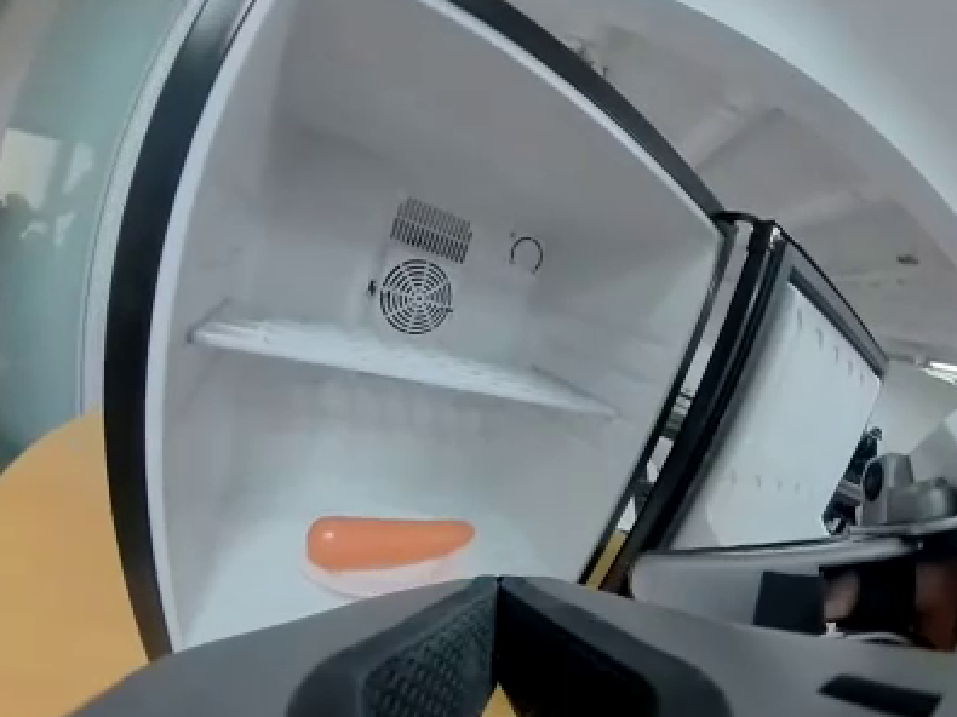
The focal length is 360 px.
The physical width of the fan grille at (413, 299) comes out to 8.0 centimeters.
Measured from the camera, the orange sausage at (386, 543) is 32.0 centimeters away.
